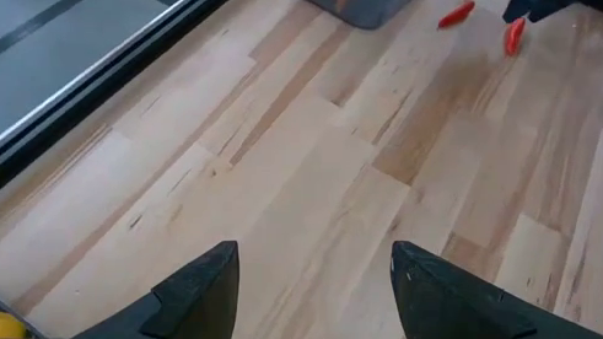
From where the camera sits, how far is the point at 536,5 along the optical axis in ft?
1.34

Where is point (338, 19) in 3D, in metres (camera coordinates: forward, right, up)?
(0.459, 0.041, 0.169)

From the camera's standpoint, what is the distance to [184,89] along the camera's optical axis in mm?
380

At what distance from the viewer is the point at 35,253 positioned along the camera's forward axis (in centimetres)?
27.9

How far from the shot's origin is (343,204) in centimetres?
32.8

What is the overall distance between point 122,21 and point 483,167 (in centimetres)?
181.1

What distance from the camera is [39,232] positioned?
0.944 feet

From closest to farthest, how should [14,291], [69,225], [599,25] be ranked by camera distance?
[14,291] → [69,225] → [599,25]

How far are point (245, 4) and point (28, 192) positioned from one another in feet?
0.98

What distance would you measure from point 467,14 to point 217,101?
31.8 centimetres

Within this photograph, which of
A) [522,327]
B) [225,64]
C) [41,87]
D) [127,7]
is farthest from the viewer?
[127,7]

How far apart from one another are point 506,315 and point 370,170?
0.29m

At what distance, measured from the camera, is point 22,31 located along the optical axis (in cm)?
167.3

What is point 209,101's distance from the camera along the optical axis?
375mm

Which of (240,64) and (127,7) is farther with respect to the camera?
(127,7)

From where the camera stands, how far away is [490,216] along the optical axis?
33.5 centimetres

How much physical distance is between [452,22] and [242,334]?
41.2 cm

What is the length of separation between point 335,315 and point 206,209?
12.8 centimetres

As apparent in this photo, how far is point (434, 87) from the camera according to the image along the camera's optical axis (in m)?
0.41

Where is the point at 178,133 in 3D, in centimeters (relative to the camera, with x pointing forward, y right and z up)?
(35.1, -11.0, 3.2)

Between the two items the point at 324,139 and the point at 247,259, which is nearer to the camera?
the point at 247,259

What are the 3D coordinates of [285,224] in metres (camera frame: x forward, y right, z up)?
(0.313, -0.013, -0.043)

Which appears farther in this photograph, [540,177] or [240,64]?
[240,64]
